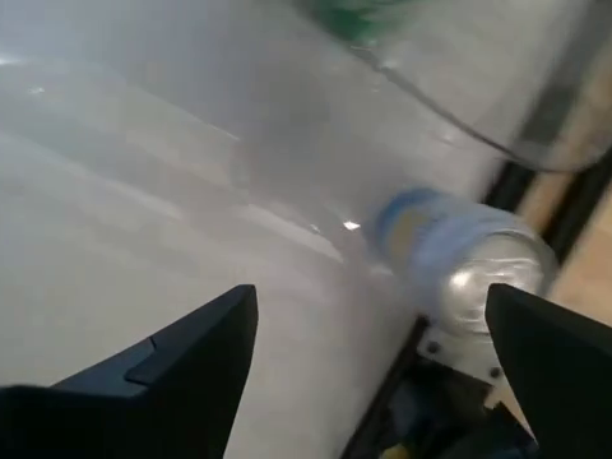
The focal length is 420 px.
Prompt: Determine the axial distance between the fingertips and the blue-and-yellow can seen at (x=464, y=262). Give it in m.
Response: 0.080 m

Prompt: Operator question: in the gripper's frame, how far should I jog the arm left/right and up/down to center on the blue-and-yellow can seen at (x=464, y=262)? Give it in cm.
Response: 4.9 cm to the right; 2.6 cm down

